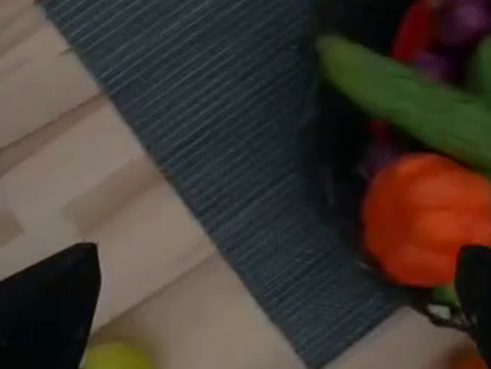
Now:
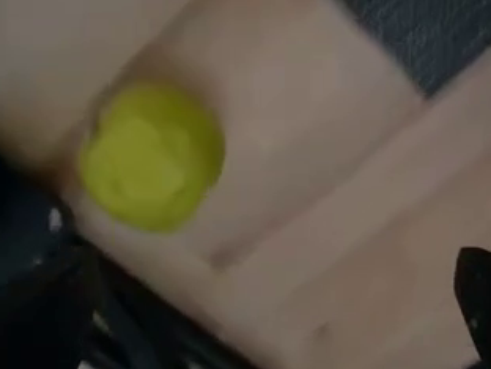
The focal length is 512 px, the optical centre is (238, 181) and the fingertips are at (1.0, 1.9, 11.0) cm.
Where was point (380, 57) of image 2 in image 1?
[282, 343]
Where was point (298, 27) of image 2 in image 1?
[228, 316]
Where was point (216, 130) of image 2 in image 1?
out of view
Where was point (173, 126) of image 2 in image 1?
out of view
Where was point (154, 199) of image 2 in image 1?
out of view
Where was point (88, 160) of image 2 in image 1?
out of view
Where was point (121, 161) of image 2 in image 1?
out of view
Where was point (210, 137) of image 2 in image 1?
out of view
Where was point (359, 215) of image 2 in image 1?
out of view
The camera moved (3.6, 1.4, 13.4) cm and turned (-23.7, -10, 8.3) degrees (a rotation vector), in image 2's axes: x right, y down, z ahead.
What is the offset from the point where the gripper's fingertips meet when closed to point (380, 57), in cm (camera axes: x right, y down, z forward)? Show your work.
Match in image 1: (282, 343)
Lens distortion: small
With the camera's turn undone = (282, 343) rotated by (23.7, 10, -8.3) degrees = (379, 113)
Disparity in y = 113 - 57 = 56 px
Pixels from centre = 113 - 181 = -68 px
Depth = (focal length * move down - pixels from centre * move ahead) / disparity = (512 * 1.4 - (-68) * 13.4) / 56 = (716.8 - (-911.2)) / 56 = 1628 / 56 = 29.1 cm
Right of the camera = (x - centre x) * depth / focal length = (380 - 238) * 29.1 / 512 = 8.1 cm
Down from the camera = (y - centre y) * depth / focal length = (57 - 181) * 29.1 / 512 = -7.0 cm
From the fingertips = (right, down, depth) - fingertips = (8.1, -7.0, 29.1) - (1.0, 1.9, 11.0) = (7.1, -8.9, 18.1) cm
Would closing now pinch that exact spot? no
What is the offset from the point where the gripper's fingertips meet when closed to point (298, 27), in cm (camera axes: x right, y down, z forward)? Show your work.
Match in image 1: (228, 316)
Lens distortion: small
With the camera's turn undone = (228, 316) rotated by (23.7, 10, -8.3) degrees = (322, 95)
Disparity in y = 95 - 27 = 68 px
Pixels from centre = 95 - 181 = -86 px
Depth = (focal length * move down - pixels from centre * move ahead) / disparity = (512 * 1.4 - (-86) * 13.4) / 68 = (716.8 - (-1152.4)) / 68 = 1869.2 / 68 = 27.5 cm
Right of the camera = (x - centre x) * depth / focal length = (298 - 238) * 27.5 / 512 = 3.2 cm
Down from the camera = (y - centre y) * depth / focal length = (27 - 181) * 27.5 / 512 = -8.3 cm
From the fingertips = (right, down, depth) - fingertips = (3.2, -8.3, 27.5) - (1.0, 1.9, 11.0) = (2.2, -10.2, 16.5) cm
Would closing now pinch that exact spot? no
